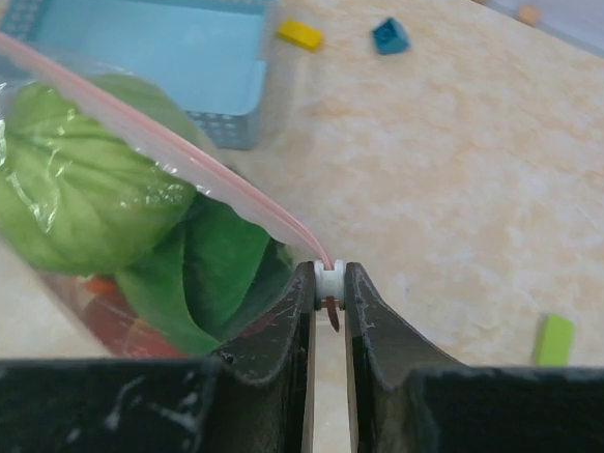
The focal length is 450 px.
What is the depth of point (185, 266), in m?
0.20
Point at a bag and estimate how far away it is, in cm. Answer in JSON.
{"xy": [151, 237], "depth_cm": 18.6}
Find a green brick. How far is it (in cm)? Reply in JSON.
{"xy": [556, 333], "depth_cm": 42.7}
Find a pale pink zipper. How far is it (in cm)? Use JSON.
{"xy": [145, 134], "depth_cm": 16.7}
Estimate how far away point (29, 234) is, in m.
0.18
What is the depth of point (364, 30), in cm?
56.7
